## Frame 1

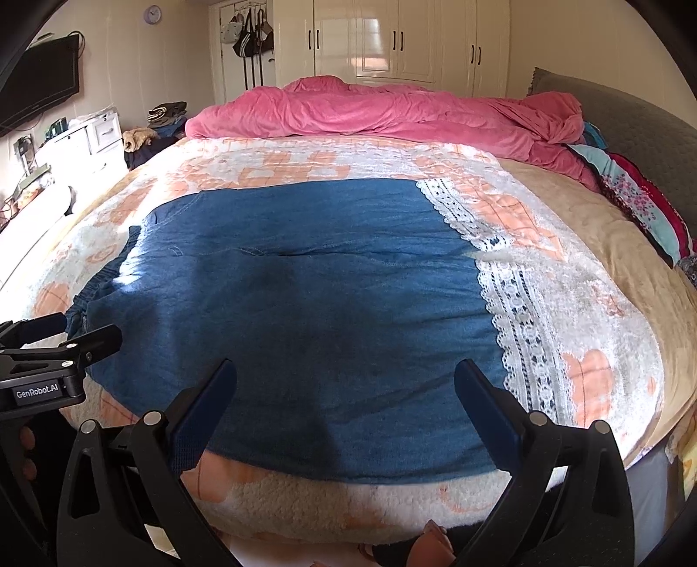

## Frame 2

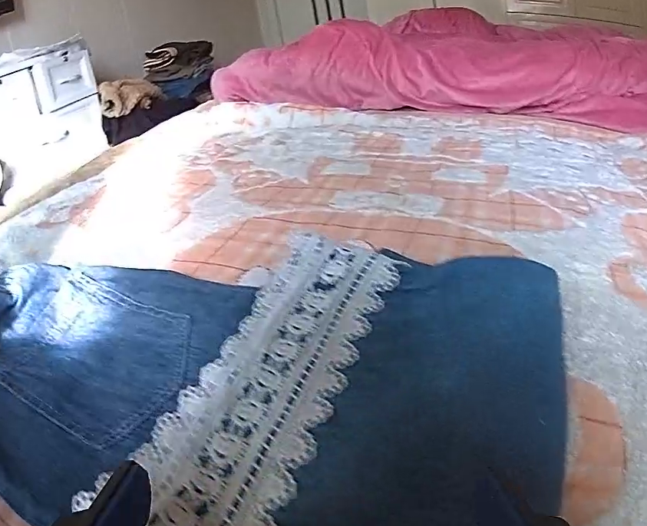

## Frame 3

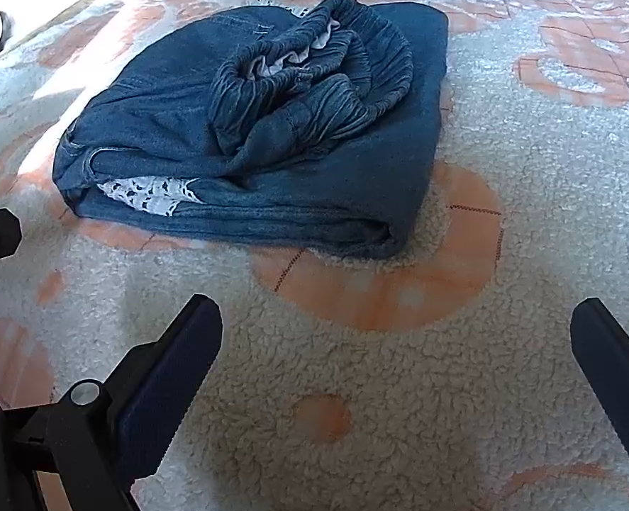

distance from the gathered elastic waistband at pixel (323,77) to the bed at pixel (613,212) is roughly 15 cm
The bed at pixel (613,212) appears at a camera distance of 15 cm.
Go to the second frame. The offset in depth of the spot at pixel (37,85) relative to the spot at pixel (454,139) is 77 cm.
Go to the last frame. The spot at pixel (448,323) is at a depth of 14 cm.
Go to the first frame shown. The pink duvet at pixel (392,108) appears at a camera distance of 69 cm.
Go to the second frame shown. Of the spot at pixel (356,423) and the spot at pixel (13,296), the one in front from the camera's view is the spot at pixel (356,423).
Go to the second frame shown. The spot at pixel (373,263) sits 26 cm from the camera.
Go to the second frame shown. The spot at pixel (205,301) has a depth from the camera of 28 cm.
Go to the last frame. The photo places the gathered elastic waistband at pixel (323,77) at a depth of 20 cm.
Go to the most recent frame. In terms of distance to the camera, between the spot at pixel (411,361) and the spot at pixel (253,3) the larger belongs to the spot at pixel (253,3).
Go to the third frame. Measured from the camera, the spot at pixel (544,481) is 9 cm away.
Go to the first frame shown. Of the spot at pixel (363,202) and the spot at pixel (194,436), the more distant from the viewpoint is the spot at pixel (363,202).
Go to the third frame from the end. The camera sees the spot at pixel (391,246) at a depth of 27 cm.
